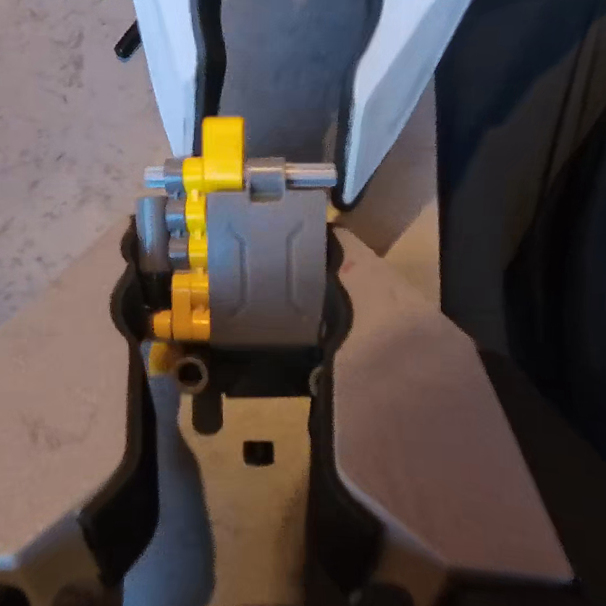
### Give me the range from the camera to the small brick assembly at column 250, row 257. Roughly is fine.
Roughly 119 mm.

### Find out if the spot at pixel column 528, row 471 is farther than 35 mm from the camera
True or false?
True.

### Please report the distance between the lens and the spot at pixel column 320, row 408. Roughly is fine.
Roughly 86 mm.

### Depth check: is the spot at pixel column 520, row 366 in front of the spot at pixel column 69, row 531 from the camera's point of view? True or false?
False.

